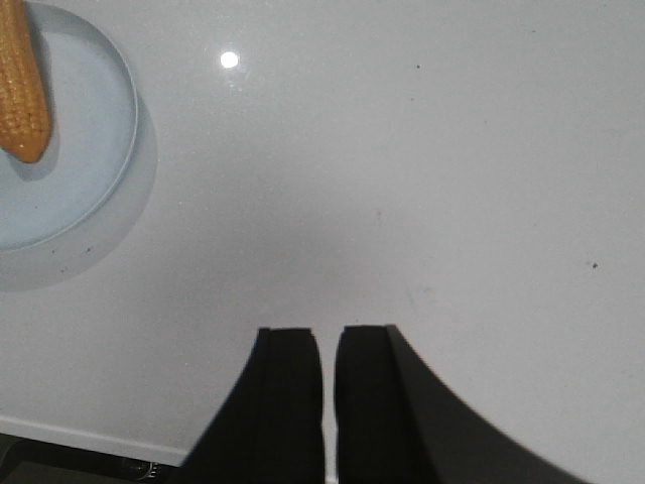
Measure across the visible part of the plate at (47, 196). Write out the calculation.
Actual size ≈ 16.2 cm
Edge pixels: (50, 239), (90, 24)
Size in pixels = √((90 − 50)² + (239 − 24)²) = 219 px
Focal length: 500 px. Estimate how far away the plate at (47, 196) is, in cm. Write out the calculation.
Depth = focal length × actual size ÷ size in pixels = 500 × 16.2 ÷ 219 = 37.0 cm
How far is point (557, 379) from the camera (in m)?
0.33
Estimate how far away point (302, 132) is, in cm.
36.0
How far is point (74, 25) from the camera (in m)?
0.37
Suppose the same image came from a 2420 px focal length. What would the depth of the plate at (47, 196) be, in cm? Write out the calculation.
Depth = focal length × actual size ÷ size in pixels = 2420 × 16.2 ÷ 219 = 179.0 cm
